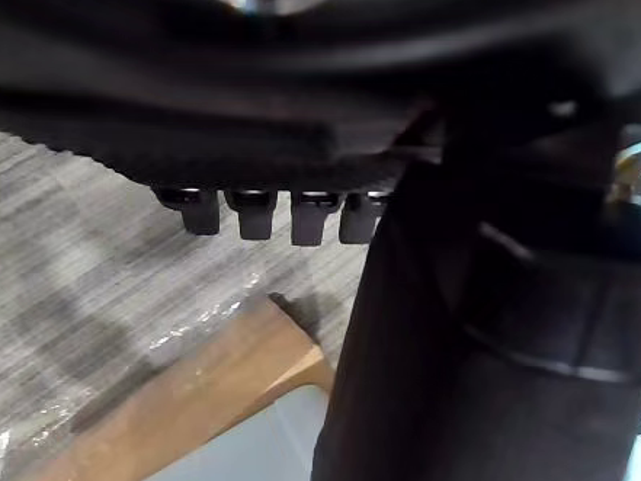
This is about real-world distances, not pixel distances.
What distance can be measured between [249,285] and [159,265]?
172mm

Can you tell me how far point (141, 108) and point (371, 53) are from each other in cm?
2.9

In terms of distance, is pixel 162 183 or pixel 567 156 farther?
pixel 162 183

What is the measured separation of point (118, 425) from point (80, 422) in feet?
0.365

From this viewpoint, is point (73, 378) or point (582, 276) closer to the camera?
point (582, 276)

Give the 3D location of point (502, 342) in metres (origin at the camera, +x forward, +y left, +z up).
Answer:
(0.045, -0.018, -0.010)

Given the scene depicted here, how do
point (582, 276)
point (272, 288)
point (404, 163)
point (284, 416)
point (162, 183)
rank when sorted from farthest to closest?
1. point (272, 288)
2. point (284, 416)
3. point (162, 183)
4. point (404, 163)
5. point (582, 276)

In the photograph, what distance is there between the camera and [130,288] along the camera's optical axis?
0.691 metres

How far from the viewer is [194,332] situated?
2.516ft

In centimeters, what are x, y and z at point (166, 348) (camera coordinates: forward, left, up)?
(75.4, 27.8, -19.4)

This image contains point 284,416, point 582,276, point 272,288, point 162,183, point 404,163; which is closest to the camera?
point 582,276

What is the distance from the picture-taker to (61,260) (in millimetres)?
624

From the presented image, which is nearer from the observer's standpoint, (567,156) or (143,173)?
(567,156)

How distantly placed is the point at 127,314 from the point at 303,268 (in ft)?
1.109

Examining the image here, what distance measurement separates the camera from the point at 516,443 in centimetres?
4.6

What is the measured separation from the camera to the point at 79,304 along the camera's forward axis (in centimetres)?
65.6

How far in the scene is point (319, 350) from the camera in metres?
0.641

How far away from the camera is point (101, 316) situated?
2.230 ft

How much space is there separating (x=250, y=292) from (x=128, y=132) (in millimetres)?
745

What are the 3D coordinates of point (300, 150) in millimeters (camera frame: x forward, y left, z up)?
(67, 3, 14)

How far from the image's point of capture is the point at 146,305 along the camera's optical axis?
28.16 inches

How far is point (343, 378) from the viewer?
0.232 ft
